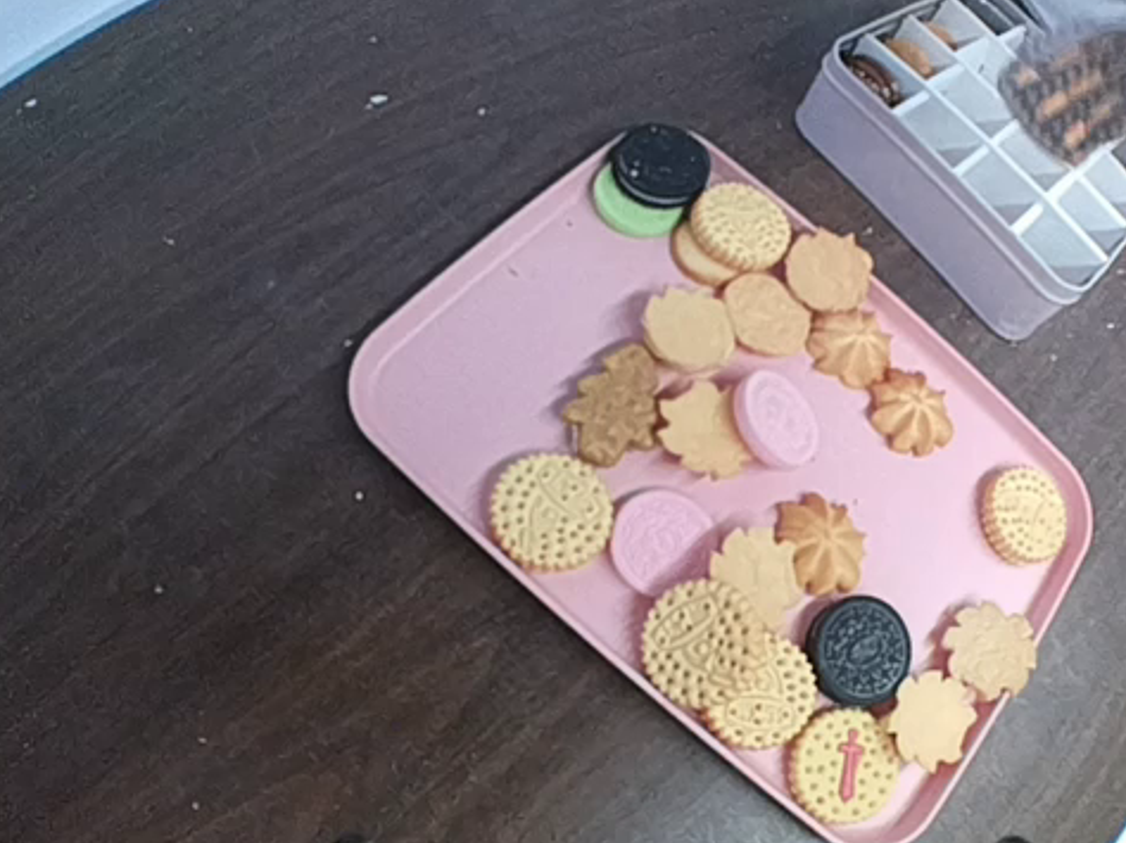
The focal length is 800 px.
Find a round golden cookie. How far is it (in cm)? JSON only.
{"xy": [549, 504], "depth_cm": 30.6}
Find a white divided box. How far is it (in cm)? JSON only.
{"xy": [1020, 226], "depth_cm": 37.2}
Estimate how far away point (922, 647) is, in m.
0.333
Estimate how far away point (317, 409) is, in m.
0.308
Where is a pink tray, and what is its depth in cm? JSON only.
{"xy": [466, 378], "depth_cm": 32.4}
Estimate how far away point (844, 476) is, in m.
0.350
